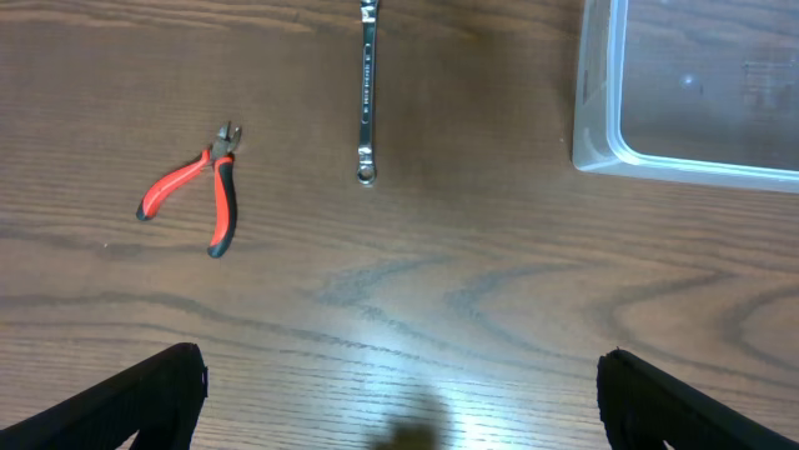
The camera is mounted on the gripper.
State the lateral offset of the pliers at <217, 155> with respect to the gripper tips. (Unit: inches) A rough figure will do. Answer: Left 6 inches.
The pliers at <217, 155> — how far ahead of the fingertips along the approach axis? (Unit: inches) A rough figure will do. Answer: 10 inches.
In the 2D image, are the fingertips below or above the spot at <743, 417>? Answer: In the 2D image, the fingertips are above the spot at <743, 417>.
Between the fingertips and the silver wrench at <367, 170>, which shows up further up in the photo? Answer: In the photo, the silver wrench at <367, 170> appears further up.
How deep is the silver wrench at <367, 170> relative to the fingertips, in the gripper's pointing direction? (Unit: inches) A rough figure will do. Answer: 10 inches.
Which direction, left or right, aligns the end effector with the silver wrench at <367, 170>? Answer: Left.
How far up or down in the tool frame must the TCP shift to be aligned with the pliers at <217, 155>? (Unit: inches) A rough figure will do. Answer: Down 1 inch.
